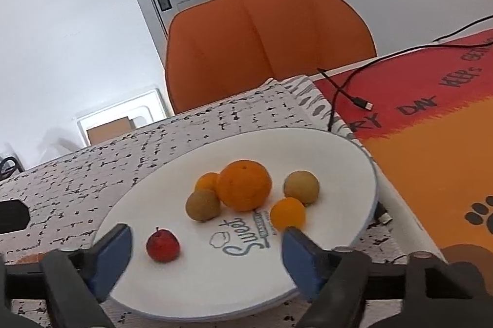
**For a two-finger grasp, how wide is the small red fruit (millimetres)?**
~25 millimetres

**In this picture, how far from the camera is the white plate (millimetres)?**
~257 millimetres

